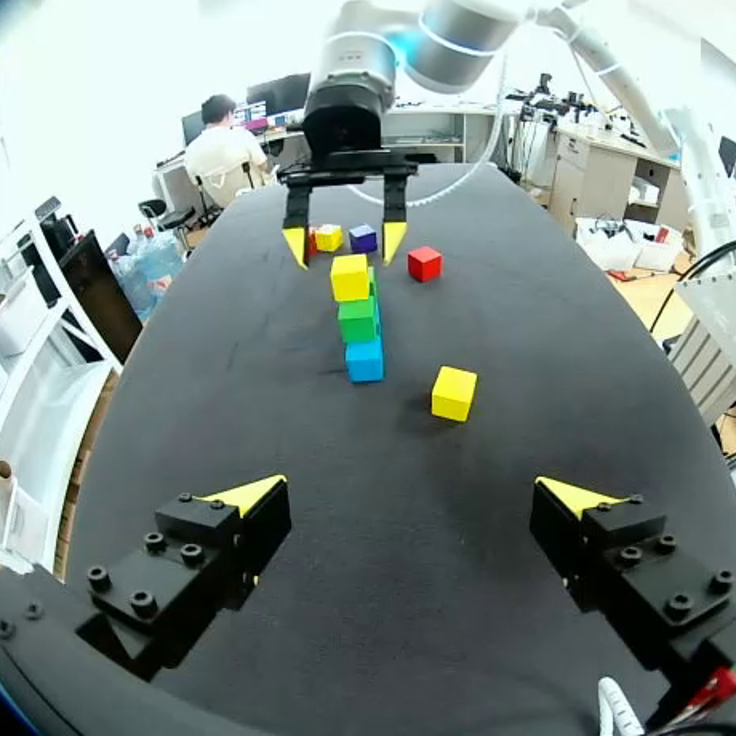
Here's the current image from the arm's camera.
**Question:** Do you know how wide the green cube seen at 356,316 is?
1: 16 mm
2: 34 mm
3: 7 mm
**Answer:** 2: 34 mm

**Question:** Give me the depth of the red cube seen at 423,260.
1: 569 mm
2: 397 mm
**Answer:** 2: 397 mm

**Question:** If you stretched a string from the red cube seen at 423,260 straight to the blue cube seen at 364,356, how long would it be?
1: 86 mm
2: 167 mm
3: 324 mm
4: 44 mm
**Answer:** 2: 167 mm

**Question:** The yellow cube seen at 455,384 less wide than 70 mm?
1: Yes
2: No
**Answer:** 1: Yes

